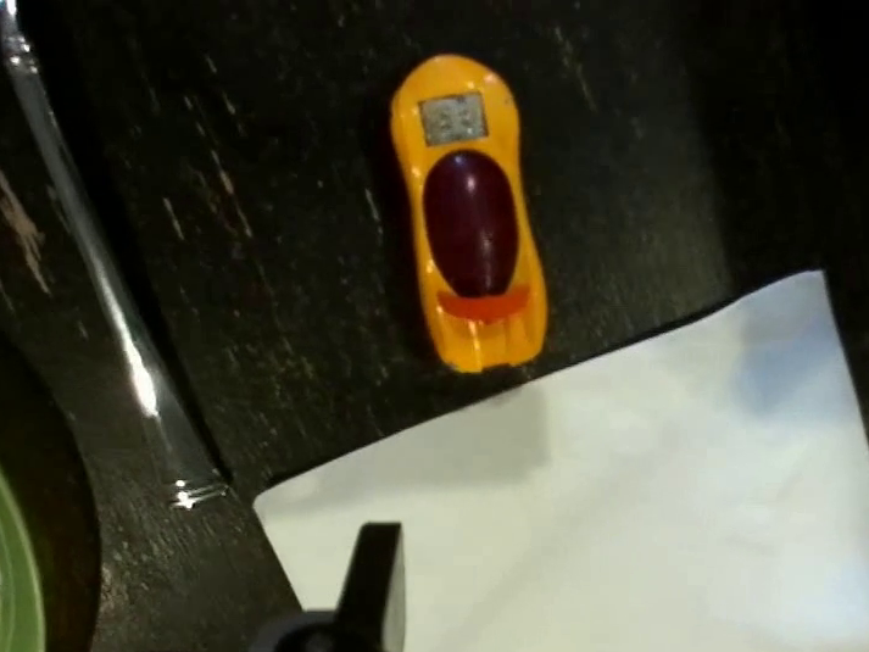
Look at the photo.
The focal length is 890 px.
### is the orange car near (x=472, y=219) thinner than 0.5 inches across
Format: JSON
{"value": false}

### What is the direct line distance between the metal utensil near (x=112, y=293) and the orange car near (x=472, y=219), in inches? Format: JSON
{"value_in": 3.6}

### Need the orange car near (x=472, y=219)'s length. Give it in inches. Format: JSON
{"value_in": 2.9}

